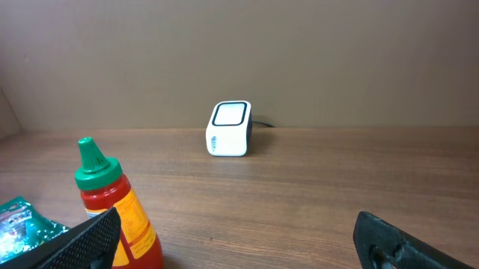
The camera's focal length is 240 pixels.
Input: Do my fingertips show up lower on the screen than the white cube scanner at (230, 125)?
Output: yes
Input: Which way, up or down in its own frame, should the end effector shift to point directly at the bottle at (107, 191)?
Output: down
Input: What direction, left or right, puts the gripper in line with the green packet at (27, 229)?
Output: left
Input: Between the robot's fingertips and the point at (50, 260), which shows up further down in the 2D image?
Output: the point at (50, 260)
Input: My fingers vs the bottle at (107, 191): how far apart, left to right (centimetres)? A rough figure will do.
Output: 12 centimetres left
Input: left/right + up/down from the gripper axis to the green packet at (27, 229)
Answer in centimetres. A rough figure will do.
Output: 31 centimetres left, 20 centimetres down
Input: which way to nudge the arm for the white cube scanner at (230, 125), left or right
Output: left
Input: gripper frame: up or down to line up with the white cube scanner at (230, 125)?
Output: down
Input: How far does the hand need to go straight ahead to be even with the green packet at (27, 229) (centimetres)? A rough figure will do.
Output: approx. 19 centimetres
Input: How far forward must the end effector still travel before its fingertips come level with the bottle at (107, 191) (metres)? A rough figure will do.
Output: approx. 0.11 metres
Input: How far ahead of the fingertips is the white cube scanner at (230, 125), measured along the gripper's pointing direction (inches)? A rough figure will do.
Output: approx. 16 inches
